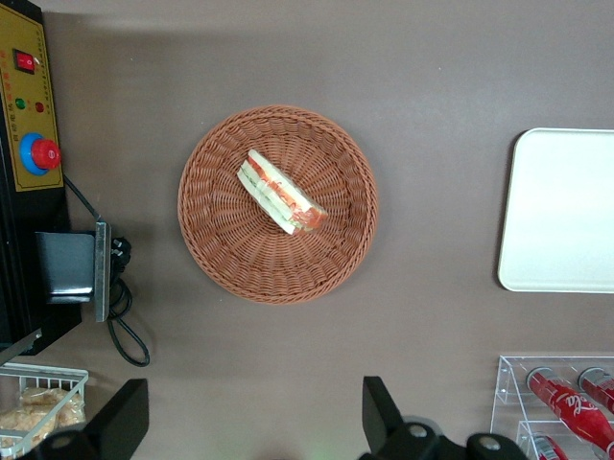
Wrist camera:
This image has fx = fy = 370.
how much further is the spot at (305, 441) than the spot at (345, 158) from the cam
14.2 cm
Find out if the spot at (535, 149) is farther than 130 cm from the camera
No
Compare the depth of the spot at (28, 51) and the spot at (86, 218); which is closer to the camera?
The spot at (28, 51)
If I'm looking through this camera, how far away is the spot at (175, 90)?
56.4 cm
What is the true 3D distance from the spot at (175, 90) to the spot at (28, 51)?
18.6 cm
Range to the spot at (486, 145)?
58.2 cm
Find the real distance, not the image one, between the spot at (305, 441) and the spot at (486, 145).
60.8 cm
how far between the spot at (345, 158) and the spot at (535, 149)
30.5 cm
